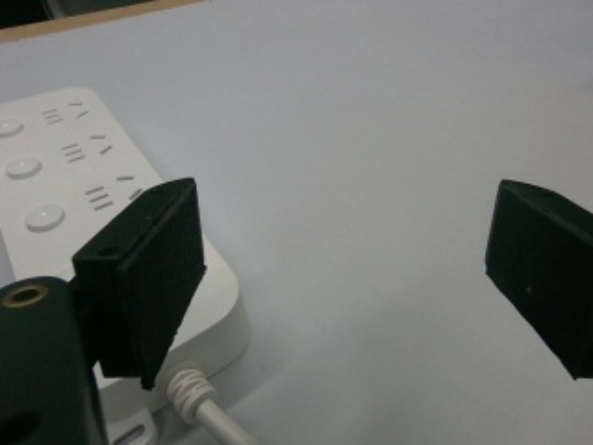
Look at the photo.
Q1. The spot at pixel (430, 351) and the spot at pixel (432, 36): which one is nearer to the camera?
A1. The spot at pixel (430, 351).

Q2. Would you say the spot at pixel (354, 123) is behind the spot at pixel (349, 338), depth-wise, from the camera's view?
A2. Yes.

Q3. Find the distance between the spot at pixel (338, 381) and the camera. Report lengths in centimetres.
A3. 15.8 cm.

